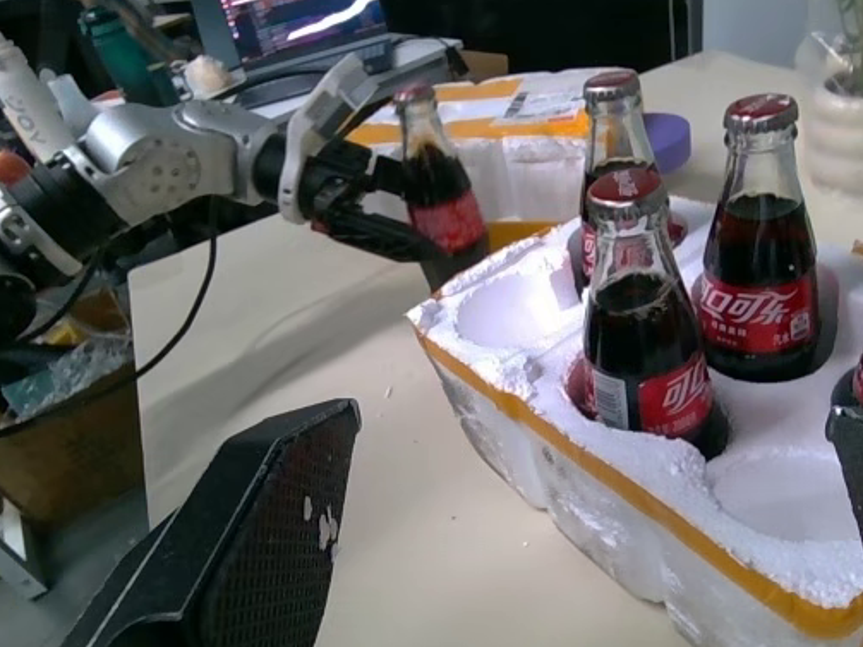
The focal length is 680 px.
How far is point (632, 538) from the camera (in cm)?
27.8
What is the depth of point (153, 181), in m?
0.411
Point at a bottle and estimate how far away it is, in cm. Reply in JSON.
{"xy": [760, 294], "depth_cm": 28.4}
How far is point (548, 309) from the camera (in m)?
0.380
